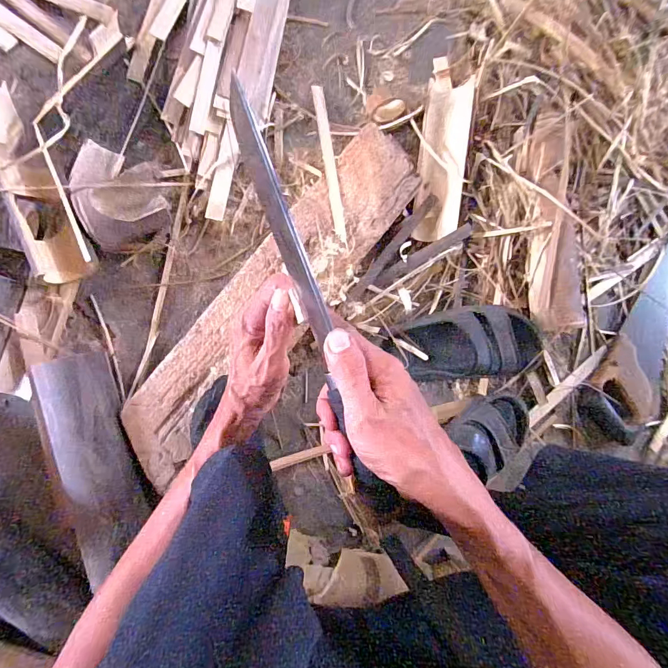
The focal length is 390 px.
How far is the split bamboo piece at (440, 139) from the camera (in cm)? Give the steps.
Edge pixels: (446, 57), (423, 242)
Physical size ≈ 27.6 cm
Size in pixels = sqrt((446 - 423)^2 + (242 - 57)^2) = 186 px
Distance from the camera = focal length * physical size / size in pixels = 390 * 27.6 / 186 = 57.9 cm
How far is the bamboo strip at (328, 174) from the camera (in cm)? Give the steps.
Edge pixels: (316, 84), (342, 243)
Physical size ≈ 23.1 cm
Size in pixels = sqrt((342 - 316)^2 + (243 - 84)^2) = 161 px
Distance from the camera = focal length * physical size / size in pixels = 390 * 23.1 / 161 = 56.0 cm
